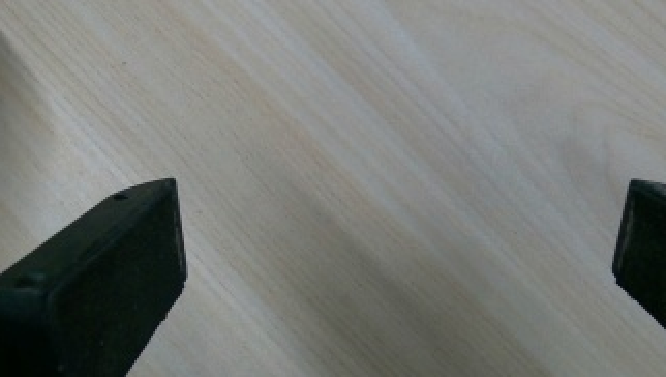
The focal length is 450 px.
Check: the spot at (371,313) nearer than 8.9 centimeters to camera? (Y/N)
N

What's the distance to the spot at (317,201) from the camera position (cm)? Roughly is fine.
I'd estimate 14 centimeters.

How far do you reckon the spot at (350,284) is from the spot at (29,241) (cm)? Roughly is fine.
~10 centimeters

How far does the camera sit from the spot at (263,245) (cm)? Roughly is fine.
Close to 14 centimeters.

